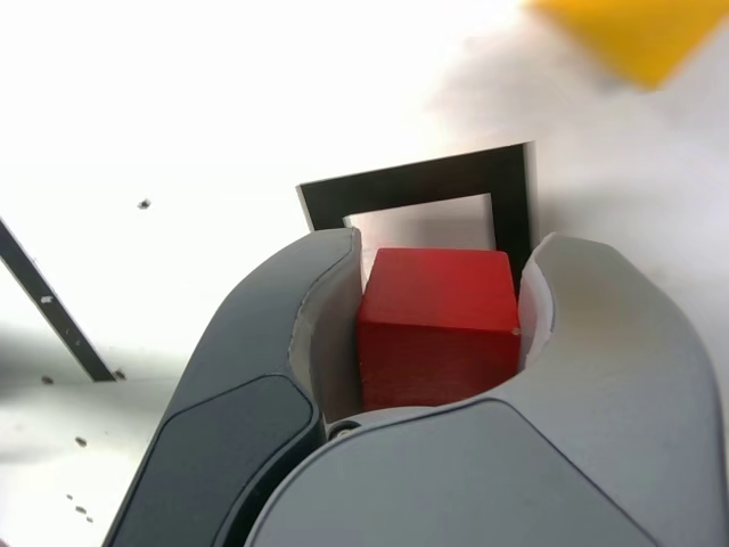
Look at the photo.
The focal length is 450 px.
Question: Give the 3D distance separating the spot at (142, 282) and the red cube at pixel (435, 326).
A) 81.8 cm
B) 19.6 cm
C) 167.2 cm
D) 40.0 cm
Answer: B

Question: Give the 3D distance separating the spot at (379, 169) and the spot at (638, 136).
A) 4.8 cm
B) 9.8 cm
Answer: B

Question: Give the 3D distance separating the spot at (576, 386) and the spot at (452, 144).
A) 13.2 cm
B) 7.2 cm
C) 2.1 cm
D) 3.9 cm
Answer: A

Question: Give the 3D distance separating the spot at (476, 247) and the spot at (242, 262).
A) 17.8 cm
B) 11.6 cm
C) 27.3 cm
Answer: B

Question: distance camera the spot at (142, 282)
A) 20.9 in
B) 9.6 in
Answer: B

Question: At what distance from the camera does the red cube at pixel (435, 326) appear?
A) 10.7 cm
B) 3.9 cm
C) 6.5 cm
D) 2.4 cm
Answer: A

